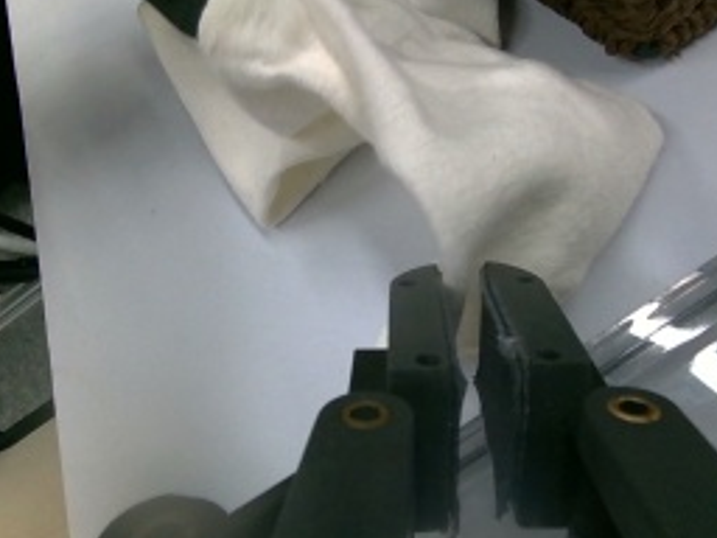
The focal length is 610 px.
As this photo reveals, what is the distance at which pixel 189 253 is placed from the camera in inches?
7.61

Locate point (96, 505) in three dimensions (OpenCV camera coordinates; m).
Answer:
(-0.067, 0.061, 0.160)

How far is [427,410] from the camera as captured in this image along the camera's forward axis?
0.07 m

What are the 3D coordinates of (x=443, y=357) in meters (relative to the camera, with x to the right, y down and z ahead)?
(0.011, 0.011, 0.074)

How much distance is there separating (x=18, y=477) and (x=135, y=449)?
0.624 feet

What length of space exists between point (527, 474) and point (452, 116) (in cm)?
5.8

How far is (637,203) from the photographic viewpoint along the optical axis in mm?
135

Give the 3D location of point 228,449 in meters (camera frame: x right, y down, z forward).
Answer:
(-0.031, 0.044, 0.151)

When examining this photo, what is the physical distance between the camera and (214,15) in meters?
0.12

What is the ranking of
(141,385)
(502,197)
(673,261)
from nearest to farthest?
(502,197) → (673,261) → (141,385)

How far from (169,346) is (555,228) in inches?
4.57

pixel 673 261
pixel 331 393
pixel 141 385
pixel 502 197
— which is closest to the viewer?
pixel 502 197

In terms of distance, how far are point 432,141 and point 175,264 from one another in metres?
0.12

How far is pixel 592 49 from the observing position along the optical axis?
16.2 cm

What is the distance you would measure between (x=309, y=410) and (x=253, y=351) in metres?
0.03

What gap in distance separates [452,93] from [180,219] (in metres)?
0.12

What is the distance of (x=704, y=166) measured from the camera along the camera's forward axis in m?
0.13

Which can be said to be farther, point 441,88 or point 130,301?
point 130,301

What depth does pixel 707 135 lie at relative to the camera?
0.14 m

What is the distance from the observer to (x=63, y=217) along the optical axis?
0.767 feet

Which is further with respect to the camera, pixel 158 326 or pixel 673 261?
pixel 158 326

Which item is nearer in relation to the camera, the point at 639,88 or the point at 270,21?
the point at 270,21

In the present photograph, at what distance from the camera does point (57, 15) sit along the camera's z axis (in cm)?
32.7
